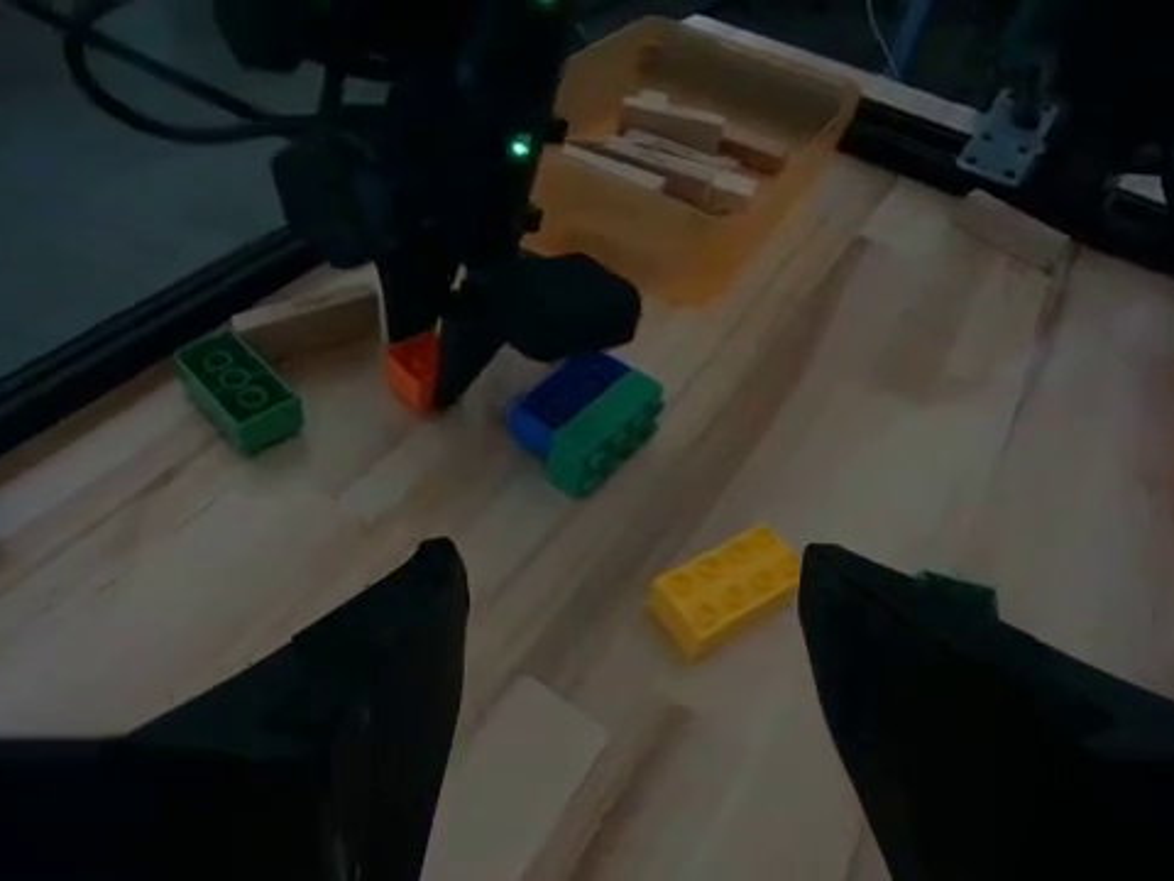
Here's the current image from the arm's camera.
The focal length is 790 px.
A tray lid slides in from the camera's right side. Which is hidden first: the green brick near x=236, y=387 or the yellow brick near x=737, y=583?
A: the green brick B: the yellow brick
B
Reading the photo row by row from the bottom, which of the green brick near x=236, y=387 or the yellow brick near x=737, y=583 would you reach first?
A: the green brick B: the yellow brick
B
If you tore the picture into two strips with a vertical tear separating the green brick near x=236, y=387 from the yellow brick near x=737, y=583, which strip would the green brick near x=236, y=387 be on, the left or right strip?
A: left B: right
A
